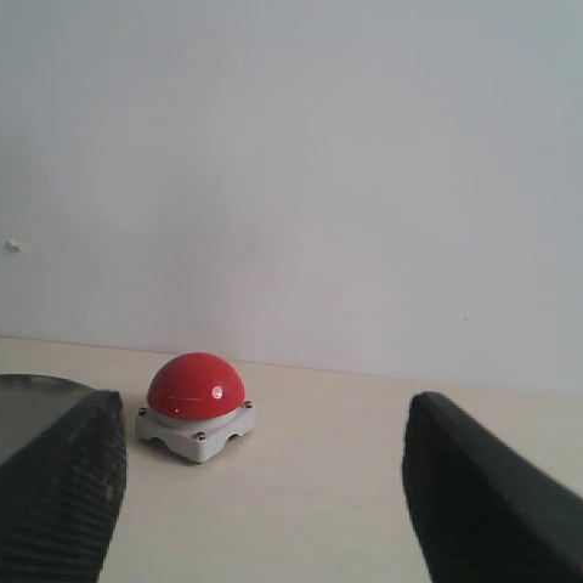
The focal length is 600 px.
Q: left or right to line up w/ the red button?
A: left
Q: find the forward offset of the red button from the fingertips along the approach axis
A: 0.358 metres
